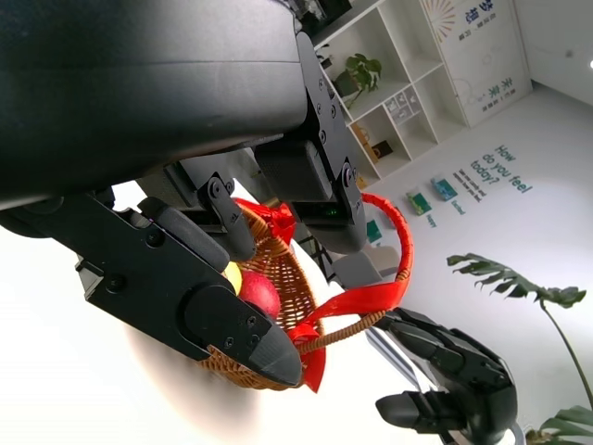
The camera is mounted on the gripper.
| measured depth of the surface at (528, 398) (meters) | 2.2 |
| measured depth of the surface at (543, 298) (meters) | 1.7 |
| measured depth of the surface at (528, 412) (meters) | 2.2 |
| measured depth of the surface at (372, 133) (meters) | 4.3 |
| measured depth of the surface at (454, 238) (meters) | 3.3 |
